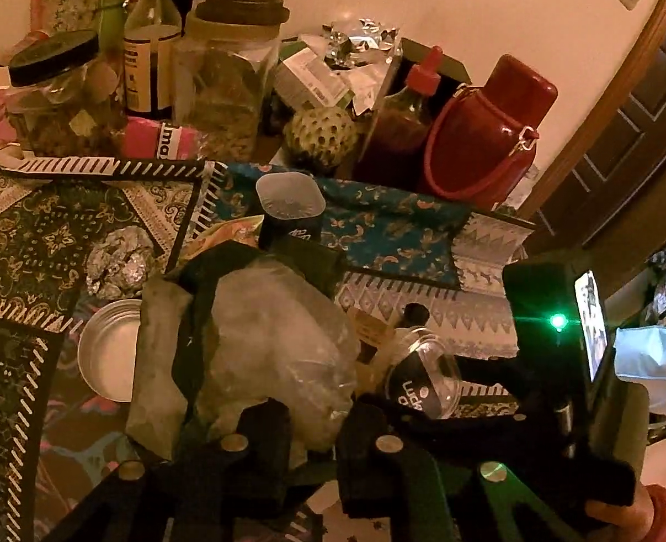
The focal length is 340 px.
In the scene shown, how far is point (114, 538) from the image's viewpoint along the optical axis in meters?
0.039

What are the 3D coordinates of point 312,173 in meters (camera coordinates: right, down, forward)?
(-0.020, -0.100, 0.337)

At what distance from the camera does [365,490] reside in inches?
2.56

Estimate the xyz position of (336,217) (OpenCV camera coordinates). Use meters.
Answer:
(0.004, -0.052, 0.329)

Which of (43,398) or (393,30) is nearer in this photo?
(43,398)

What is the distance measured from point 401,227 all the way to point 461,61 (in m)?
0.395

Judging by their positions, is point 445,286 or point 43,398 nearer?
point 43,398

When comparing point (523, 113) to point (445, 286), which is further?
point (445, 286)

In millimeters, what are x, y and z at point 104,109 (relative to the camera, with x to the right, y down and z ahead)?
(-241, -180, 272)

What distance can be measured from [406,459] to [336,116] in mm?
331

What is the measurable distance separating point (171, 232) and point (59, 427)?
0.608 ft

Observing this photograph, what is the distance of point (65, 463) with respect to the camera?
0.450 ft

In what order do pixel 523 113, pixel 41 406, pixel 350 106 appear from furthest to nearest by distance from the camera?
pixel 350 106 → pixel 523 113 → pixel 41 406

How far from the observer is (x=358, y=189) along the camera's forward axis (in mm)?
318

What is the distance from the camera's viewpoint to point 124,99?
308 mm

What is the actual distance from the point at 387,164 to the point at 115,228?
271 mm

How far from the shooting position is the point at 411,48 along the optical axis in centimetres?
31.1

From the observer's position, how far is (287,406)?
0.295 feet

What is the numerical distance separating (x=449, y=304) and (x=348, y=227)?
0.121 meters

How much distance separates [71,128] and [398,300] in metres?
0.354

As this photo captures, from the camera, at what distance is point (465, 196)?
0.973ft

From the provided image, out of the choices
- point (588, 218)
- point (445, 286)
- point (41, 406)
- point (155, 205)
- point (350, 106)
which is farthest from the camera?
point (588, 218)

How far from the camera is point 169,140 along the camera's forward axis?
0.856 feet
